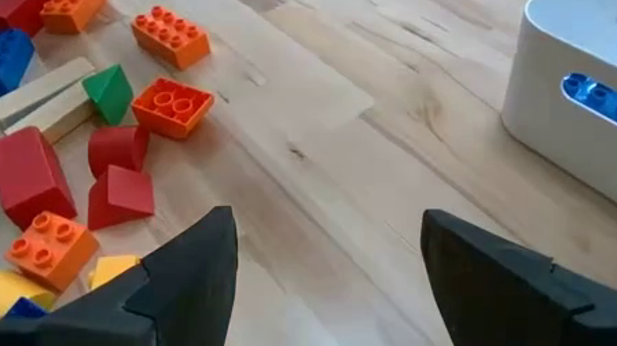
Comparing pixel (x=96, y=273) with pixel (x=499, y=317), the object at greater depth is pixel (x=96, y=273).
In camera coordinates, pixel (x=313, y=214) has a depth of 0.26 meters.
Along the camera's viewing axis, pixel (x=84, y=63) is 0.34 meters out.
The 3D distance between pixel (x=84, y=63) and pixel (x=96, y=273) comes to 0.20 meters.
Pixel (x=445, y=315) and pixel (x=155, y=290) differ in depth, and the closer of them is pixel (x=155, y=290).
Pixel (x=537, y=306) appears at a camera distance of 0.07 meters.
